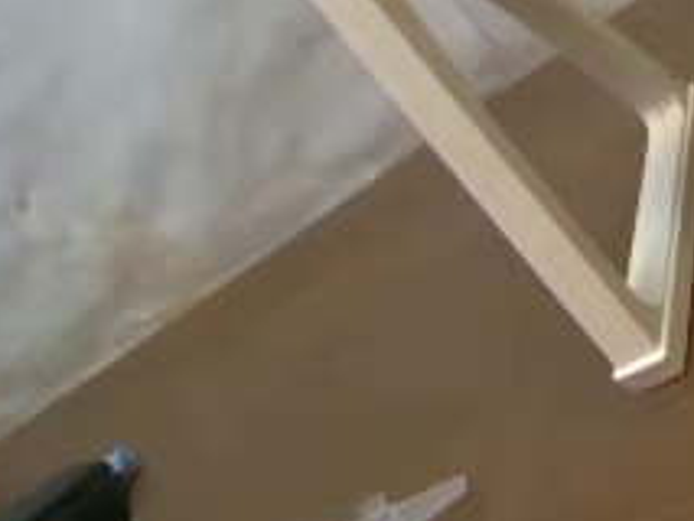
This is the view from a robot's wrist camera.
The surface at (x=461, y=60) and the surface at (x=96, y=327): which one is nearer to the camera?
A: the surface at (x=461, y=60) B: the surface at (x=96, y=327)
A
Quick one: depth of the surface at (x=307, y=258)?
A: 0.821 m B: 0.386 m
A
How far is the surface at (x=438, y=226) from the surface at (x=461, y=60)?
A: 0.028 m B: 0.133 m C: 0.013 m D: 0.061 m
B
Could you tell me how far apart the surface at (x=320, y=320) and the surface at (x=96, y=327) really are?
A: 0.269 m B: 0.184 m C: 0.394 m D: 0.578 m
C
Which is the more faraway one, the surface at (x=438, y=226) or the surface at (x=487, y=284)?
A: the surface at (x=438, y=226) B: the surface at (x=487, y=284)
A
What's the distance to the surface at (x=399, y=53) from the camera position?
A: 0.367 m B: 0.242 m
A
